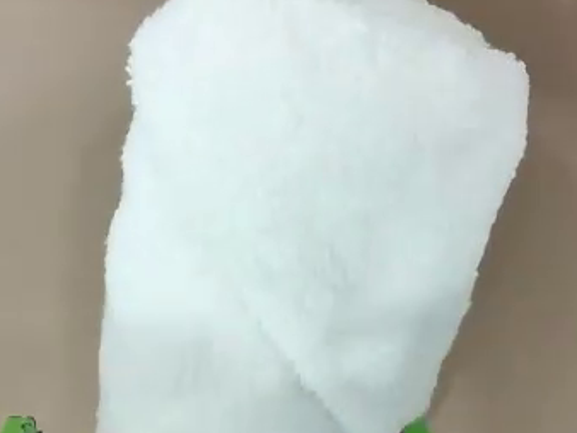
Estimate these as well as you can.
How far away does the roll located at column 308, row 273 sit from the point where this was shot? 106 mm
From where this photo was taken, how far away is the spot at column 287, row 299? 107 mm
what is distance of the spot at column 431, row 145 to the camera 103 mm
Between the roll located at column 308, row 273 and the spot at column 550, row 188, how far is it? 87 mm
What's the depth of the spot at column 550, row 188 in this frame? 158 mm
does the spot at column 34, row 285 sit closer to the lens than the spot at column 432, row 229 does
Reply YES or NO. NO
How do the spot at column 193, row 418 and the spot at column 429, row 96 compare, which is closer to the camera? The spot at column 429, row 96
